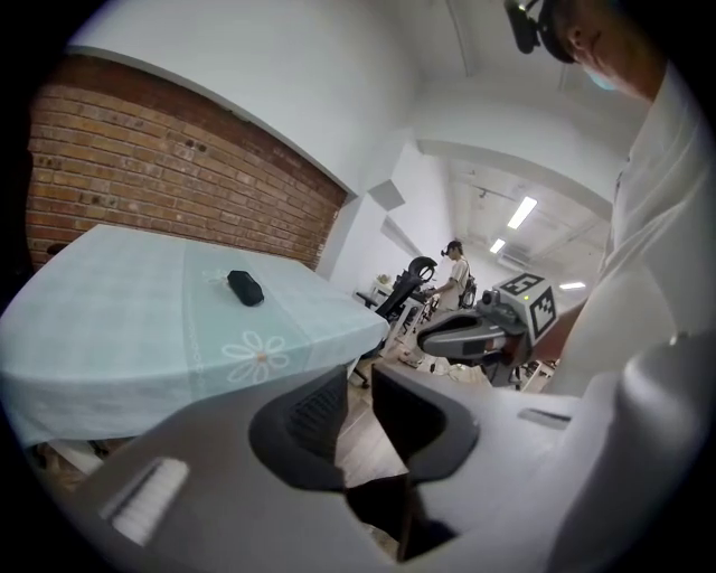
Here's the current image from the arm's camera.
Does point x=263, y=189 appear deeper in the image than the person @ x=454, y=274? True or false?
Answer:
False.
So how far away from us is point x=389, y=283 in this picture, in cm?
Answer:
220.7
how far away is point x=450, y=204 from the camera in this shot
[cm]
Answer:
355.8
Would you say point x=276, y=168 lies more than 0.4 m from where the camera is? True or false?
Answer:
True.
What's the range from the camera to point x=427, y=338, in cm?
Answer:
19.3
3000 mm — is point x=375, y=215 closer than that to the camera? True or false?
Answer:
True.
